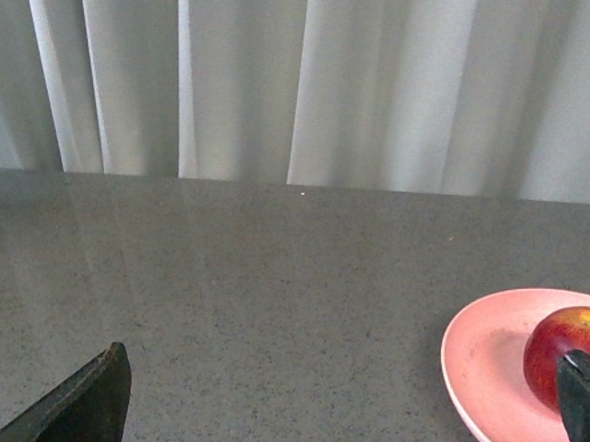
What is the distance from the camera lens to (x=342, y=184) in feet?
2.483

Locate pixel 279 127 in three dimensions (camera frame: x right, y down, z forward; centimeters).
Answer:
(-2.2, -12.6, 72.8)

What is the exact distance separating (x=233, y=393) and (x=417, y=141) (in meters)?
0.427

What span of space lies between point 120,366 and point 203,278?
0.455 meters

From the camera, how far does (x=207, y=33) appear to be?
0.641 metres

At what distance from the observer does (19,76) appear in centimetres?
72.1

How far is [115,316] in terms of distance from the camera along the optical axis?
1.604 ft

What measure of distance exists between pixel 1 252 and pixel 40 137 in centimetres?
24.4

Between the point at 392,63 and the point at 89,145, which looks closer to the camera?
the point at 392,63

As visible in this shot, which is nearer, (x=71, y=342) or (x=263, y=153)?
(x=71, y=342)

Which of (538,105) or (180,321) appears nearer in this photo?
(180,321)

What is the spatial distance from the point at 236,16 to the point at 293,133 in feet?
0.515

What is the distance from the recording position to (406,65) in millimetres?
664

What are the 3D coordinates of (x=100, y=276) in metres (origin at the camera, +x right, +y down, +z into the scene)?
(-0.202, 0.058, 0.548)

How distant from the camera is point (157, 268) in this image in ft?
1.842

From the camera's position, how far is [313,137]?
2.322ft

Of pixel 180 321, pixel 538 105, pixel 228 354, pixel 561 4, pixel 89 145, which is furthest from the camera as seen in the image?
pixel 89 145

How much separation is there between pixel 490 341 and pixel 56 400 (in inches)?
17.04

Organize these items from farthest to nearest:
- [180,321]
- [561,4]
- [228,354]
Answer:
[561,4]
[180,321]
[228,354]

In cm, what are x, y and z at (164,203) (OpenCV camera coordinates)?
(-17.2, -2.3, 70.3)

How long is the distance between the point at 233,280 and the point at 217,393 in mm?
157

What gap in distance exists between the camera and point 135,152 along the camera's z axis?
75.5 centimetres

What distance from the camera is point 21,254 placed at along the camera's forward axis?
1.918 ft
